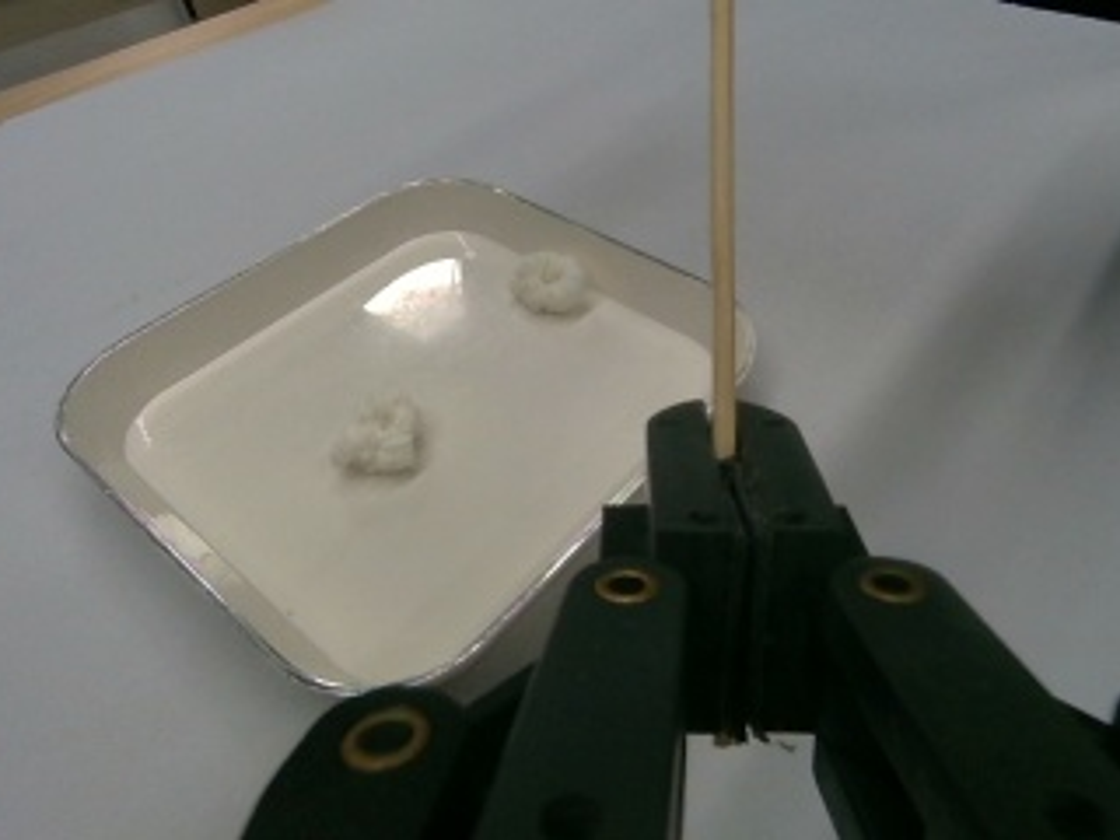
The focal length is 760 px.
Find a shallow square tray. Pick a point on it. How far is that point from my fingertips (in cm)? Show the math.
Where the fingertips would meet: pixel (702, 470), depth ≈ 11.4 cm
Shallow square tray: pixel (372, 572), depth ≈ 18.5 cm
Ahead = object depth − fingertip depth = 18.5 − 11.4 = 7.1 cm
Right of the fingertips ≈ -7.4 cm
Down from the fingertips ≈ 3.0 cm
Straight-line distance = √(ahead² + right² + down²) = √(7.1² + (-7.4)² + 3.0²) = 10.7 cm
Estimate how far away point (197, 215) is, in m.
0.295
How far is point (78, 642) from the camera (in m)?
0.177
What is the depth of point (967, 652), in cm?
6.3
